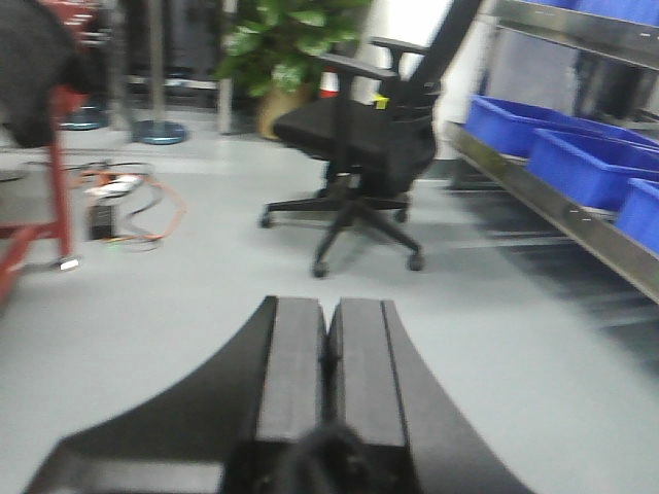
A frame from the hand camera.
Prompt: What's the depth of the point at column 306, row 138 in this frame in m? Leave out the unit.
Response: 1.65

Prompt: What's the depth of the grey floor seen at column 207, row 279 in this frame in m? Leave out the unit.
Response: 1.61

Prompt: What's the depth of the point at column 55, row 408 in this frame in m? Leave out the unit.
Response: 1.10

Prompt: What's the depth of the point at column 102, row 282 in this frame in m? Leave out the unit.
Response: 1.52

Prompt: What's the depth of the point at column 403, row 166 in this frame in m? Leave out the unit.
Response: 1.65

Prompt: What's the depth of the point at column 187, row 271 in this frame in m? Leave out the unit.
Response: 1.64

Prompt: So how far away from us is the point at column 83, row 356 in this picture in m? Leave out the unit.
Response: 1.24

